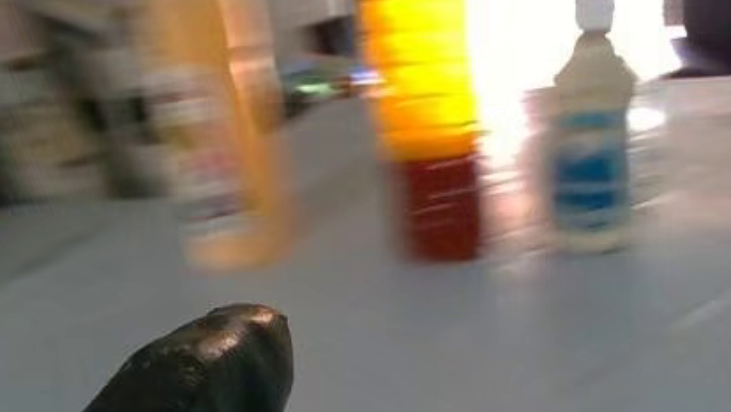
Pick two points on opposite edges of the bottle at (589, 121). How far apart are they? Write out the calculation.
Actual size ≈ 3.9 cm
Edges: (552, 120), (626, 122)
Size in pixels = sqrt((626 - 552)^2 + (122 - 120)^2) = 74 px
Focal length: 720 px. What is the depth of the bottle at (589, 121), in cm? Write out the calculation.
Depth = focal length * actual size / size in pixels = 720 * 3.9 / 74 = 37.9 cm
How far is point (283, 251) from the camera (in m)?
0.440
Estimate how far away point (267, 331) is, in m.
0.093
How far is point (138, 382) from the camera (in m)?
0.070
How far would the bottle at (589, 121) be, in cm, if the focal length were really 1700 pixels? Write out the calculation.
Depth = focal length * actual size / size in pixels = 1700 * 3.9 / 74 = 89.6 cm
